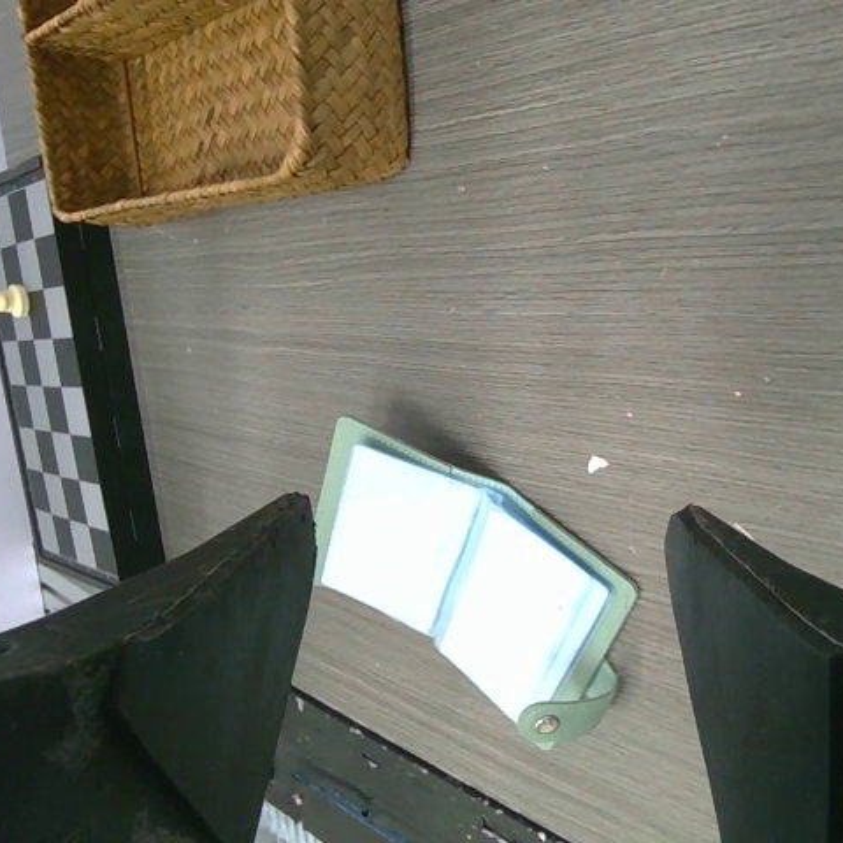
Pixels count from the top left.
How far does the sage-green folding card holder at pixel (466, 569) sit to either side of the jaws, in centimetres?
left: 1.6
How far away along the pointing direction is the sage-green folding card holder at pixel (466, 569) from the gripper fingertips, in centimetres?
9.4
